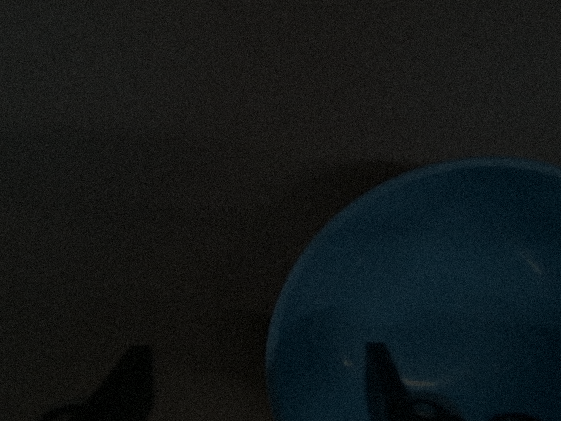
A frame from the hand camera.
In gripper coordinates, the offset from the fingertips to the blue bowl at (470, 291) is 0.086 metres right, 0.018 metres up and 0.023 metres forward.
